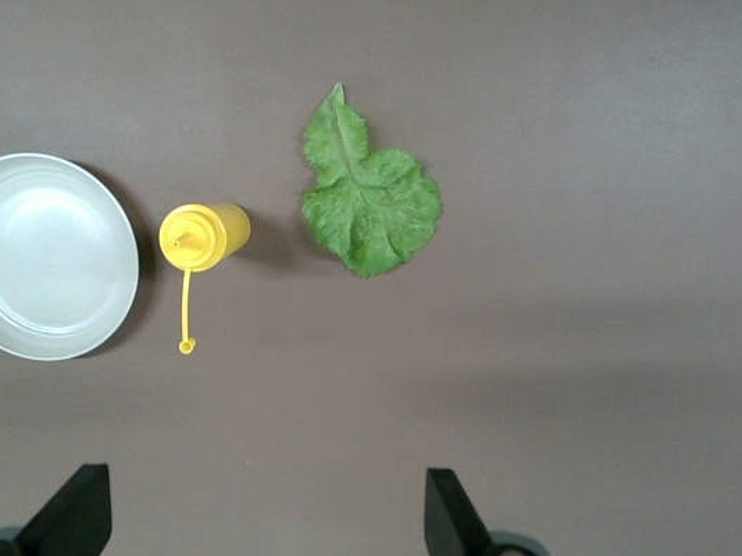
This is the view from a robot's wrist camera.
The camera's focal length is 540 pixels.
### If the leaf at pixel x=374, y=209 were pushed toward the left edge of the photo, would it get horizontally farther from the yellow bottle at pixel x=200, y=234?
No.

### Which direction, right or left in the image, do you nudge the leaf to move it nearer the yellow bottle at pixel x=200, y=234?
Left.

